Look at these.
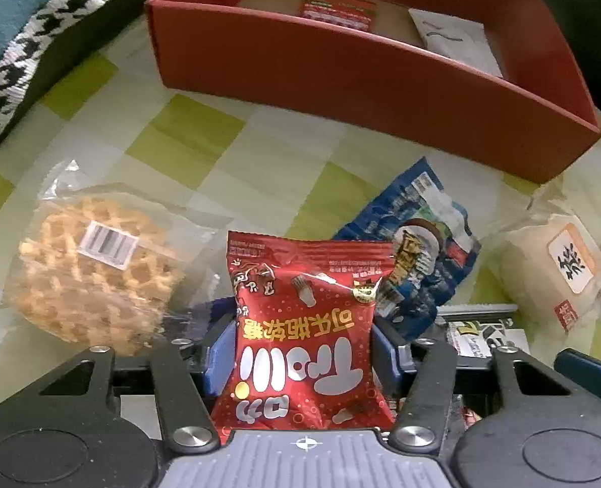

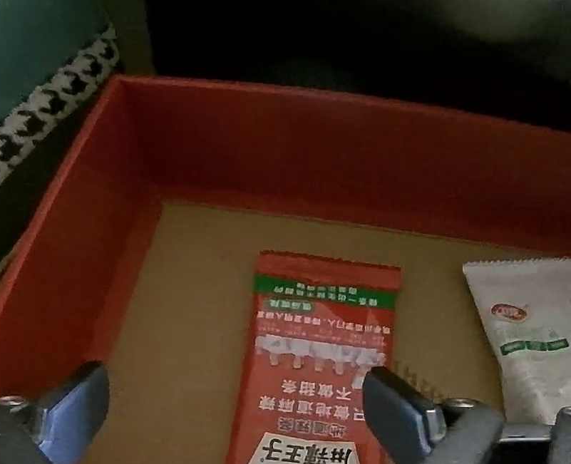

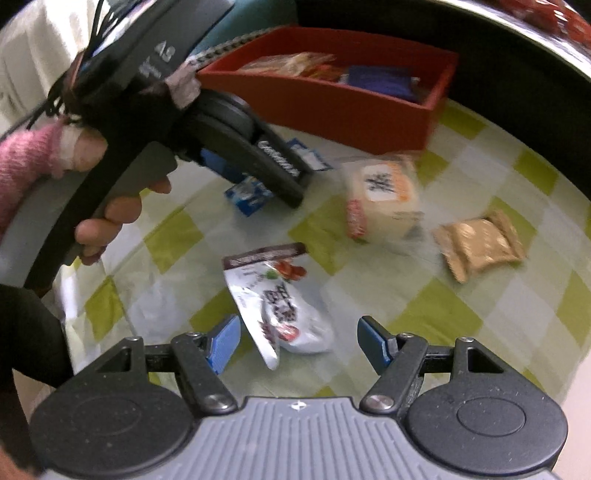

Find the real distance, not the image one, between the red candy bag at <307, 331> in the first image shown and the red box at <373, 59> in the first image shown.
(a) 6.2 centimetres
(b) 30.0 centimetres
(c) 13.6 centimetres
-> c
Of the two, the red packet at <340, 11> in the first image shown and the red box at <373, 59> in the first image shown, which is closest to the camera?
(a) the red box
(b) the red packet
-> a
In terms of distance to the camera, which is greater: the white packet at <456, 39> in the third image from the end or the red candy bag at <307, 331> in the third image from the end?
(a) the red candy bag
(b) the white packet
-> b
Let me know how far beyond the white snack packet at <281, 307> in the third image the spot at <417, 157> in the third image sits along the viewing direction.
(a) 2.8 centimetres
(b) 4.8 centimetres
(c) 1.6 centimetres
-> a
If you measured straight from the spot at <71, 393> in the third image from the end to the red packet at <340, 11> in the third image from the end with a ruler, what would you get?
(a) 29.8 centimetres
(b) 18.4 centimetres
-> a
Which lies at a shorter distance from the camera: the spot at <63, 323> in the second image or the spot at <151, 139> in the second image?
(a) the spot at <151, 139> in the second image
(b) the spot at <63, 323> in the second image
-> b
